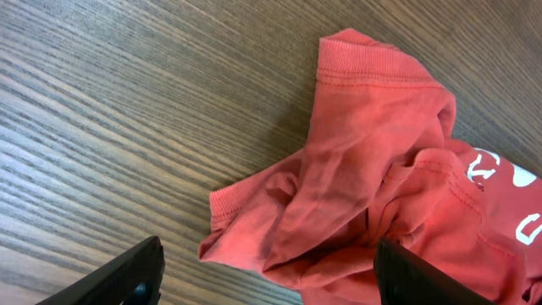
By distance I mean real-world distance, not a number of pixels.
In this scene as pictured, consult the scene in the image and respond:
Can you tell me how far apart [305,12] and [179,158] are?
0.354 ft

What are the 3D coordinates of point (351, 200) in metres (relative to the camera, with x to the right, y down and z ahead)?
(0.044, 0.026, 0.152)

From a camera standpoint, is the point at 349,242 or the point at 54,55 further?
the point at 349,242

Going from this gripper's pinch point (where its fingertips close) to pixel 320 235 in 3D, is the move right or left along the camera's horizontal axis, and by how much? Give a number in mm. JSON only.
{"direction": "right", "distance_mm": 29}

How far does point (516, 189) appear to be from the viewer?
22.4 centimetres

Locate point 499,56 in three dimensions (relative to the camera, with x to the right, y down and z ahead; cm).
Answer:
(16.0, -6.8, 19.1)

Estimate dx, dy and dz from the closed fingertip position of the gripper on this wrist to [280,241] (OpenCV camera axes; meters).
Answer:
(0.006, 0.018, 0.064)

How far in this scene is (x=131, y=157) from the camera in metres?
0.152

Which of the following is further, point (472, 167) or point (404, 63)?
point (472, 167)

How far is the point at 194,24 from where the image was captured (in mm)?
140

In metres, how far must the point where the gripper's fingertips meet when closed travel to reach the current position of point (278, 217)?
0.065

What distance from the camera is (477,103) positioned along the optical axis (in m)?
0.199

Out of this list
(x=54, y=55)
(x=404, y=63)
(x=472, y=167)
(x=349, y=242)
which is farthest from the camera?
(x=472, y=167)

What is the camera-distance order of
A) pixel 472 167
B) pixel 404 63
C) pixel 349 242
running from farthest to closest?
pixel 472 167, pixel 349 242, pixel 404 63

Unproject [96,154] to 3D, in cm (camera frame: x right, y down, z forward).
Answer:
(-9.4, 0.1, 14.7)

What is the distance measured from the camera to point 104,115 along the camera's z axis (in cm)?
14.3

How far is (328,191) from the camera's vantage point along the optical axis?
0.153 meters

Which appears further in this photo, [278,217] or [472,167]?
[472,167]

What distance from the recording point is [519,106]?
21.0 centimetres

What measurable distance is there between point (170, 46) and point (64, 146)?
76 mm

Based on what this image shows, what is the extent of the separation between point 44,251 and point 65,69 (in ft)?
0.343

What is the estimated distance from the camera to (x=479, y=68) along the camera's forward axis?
0.190 metres

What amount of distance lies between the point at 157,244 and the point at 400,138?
0.443 ft

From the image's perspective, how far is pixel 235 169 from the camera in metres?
0.169

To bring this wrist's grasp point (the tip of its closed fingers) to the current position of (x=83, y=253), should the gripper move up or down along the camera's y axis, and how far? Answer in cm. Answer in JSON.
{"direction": "down", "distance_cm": 2.6}

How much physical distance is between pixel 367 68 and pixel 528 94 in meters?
0.155

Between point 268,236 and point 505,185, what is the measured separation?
197 millimetres
